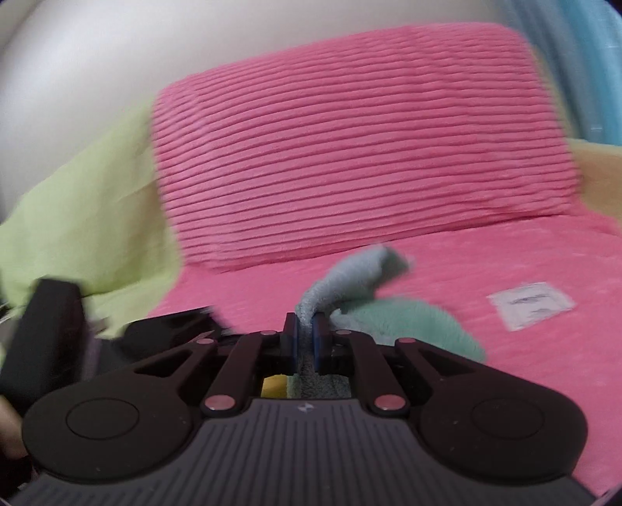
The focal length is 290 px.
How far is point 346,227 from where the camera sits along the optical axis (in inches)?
20.42

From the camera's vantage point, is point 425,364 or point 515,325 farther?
point 515,325

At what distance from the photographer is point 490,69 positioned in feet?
1.251

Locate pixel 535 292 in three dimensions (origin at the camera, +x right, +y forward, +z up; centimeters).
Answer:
(27.2, 27.4, -3.9)

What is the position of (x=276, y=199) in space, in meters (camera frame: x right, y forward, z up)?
(-0.063, 0.527, 0.112)

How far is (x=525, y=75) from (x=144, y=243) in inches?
38.05

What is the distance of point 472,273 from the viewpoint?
0.362 m

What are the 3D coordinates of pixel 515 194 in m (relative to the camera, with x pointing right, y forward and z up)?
(0.375, 0.429, 0.121)

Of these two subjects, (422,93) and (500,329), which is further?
(422,93)

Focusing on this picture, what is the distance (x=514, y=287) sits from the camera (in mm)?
301

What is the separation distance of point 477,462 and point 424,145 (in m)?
0.497

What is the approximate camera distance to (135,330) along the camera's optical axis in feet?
0.681

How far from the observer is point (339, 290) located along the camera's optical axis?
0.139m

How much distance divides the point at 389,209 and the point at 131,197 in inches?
24.38

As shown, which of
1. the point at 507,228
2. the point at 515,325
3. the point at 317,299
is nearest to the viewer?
the point at 317,299

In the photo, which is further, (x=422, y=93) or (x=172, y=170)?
(x=172, y=170)

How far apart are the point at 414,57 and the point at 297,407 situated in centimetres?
56.7

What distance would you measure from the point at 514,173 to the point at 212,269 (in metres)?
0.654

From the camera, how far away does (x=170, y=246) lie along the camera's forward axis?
27.45 inches

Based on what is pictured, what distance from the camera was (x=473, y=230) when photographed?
1.558 ft

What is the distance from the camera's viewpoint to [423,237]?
500 millimetres

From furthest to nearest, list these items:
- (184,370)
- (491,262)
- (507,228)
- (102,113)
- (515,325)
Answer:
(102,113) → (507,228) → (491,262) → (515,325) → (184,370)

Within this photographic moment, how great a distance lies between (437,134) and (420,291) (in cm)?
27.8
